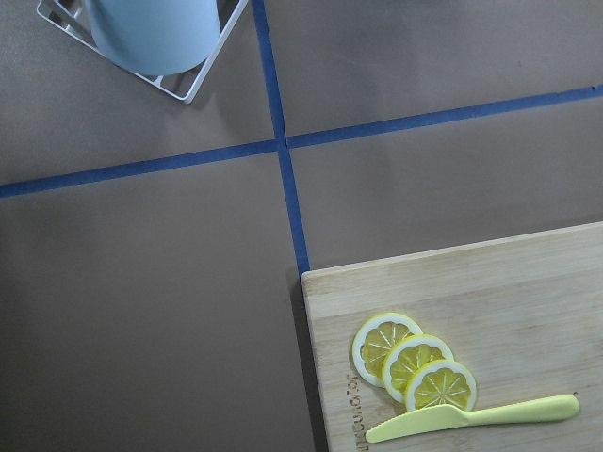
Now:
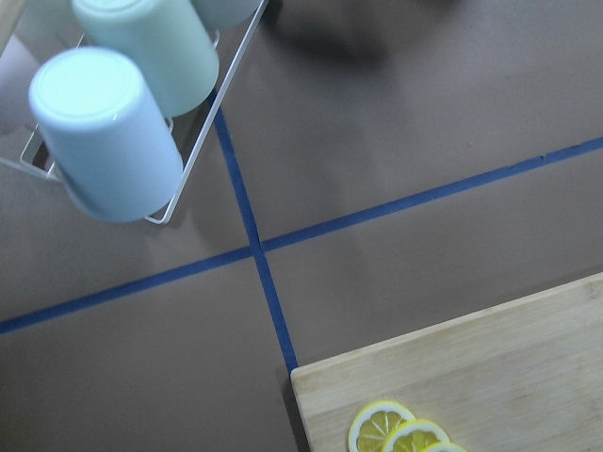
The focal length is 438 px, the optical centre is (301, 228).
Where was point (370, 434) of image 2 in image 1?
[376, 343]
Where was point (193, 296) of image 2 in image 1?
[209, 184]
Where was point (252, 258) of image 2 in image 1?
[275, 153]
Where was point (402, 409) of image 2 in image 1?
[411, 322]
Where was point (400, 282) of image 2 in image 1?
[427, 198]
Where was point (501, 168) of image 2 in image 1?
[549, 93]
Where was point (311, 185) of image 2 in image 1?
[347, 83]
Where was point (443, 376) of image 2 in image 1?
[457, 296]
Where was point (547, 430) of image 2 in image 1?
[552, 363]
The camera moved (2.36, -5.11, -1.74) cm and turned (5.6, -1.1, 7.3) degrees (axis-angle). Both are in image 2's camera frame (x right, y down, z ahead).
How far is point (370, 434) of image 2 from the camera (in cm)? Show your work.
Same point in image 1: (376, 343)
Lens distortion: small
Corrected for the turn = (376, 343) rotated by (-5.6, 1.1, -7.3) degrees = (404, 379)
Disparity in y = 379 - 434 = -55 px
Pixels from centre = 379 - 228 = 151 px
Depth = (focal length * move down - pixels from centre * move ahead) / disparity = (438 * (-5.11) - 151 * (-1.74)) / (-55) = (-2238.18 - (-262.74)) / (-55) = -1975.44 / (-55) = 35.9 cm
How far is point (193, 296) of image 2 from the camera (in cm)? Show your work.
Same point in image 1: (209, 184)
Lens distortion: small
Corrected for the turn = (209, 184) rotated by (-5.6, 1.1, -7.3) degrees = (216, 238)
Disparity in y = 238 - 296 = -58 px
Pixels from centre = 238 - 228 = 10 px
Depth = (focal length * move down - pixels from centre * move ahead) / disparity = (438 * (-5.11) - 10 * (-1.74)) / (-58) = (-2238.18 - (-17.4)) / (-58) = -2220.78 / (-58) = 38.3 cm
